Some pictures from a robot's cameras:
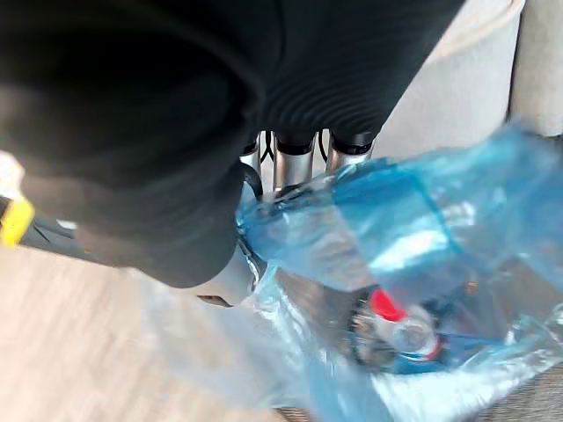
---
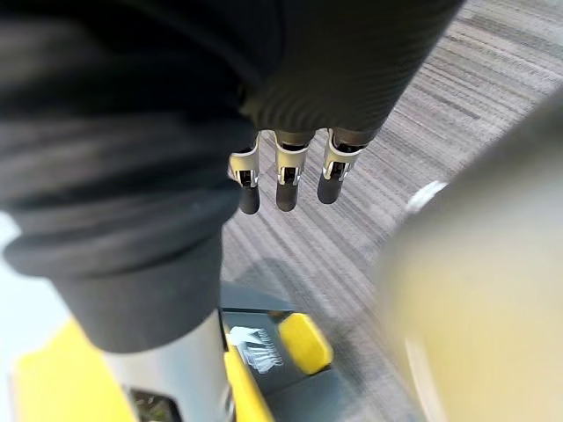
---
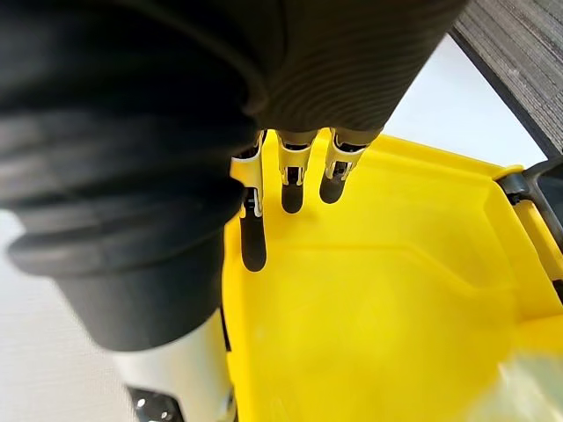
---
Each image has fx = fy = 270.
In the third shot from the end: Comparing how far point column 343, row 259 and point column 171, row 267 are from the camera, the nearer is point column 171, row 267.
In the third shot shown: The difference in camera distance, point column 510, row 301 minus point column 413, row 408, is 6.7 cm.
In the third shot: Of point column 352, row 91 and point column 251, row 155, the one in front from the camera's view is point column 352, row 91.
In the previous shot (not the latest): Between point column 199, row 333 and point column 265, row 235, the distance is 66.9 cm.
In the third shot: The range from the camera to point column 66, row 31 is 3.2 cm.
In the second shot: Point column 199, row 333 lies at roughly 6.3 cm from the camera.
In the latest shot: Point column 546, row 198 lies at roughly 25.3 cm from the camera.
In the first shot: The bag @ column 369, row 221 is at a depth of 12.0 cm.
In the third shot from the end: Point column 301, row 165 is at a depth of 13.3 cm.
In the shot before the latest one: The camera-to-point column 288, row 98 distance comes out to 6.4 cm.
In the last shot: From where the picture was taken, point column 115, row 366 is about 12.8 cm away.
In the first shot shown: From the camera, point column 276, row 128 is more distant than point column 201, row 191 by 2.9 cm.
